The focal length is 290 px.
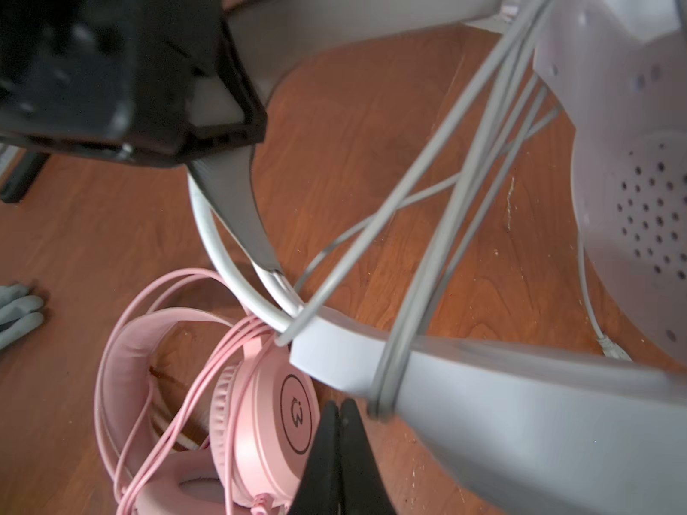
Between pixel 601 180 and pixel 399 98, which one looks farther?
pixel 399 98

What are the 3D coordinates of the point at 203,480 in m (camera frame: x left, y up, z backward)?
(0.105, -0.157, -0.219)

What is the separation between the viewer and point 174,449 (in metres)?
0.283

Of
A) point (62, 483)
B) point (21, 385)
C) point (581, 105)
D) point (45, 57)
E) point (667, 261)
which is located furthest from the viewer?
point (21, 385)

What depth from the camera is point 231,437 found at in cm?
18.1

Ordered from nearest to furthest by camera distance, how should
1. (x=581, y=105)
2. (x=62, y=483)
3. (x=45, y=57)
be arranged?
1. (x=45, y=57)
2. (x=581, y=105)
3. (x=62, y=483)

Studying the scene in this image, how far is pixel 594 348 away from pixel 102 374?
1.411ft

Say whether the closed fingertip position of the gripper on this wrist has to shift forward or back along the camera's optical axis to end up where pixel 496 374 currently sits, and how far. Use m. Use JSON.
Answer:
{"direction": "back", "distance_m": 0.035}

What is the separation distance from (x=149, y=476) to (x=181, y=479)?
2.2cm

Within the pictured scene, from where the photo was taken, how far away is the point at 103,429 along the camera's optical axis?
25.1 cm

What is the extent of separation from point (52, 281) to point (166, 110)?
1.394 ft

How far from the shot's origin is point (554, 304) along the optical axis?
10.50 inches

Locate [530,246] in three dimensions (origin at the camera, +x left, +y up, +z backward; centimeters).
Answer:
(-17.9, 1.1, -28.0)

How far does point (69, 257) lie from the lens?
0.346 metres

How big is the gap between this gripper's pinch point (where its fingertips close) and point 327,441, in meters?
0.021

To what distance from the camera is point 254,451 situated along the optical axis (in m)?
0.179

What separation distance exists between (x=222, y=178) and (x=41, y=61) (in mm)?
70

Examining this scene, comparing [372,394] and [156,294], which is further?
[156,294]

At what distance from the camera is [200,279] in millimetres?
318

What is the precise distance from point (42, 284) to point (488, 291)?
0.504m

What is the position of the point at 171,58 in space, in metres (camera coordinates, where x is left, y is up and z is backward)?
(0.036, 0.039, -0.059)

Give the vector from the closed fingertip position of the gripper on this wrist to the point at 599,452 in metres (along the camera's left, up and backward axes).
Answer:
(-0.046, 0.018, 0.045)

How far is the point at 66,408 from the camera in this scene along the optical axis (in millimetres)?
307

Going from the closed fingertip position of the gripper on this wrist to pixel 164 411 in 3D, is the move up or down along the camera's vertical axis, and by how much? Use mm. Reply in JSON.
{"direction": "down", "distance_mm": 97}

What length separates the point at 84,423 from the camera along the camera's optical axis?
0.301 meters

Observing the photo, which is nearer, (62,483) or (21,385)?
(62,483)

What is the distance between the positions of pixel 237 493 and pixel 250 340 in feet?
0.290
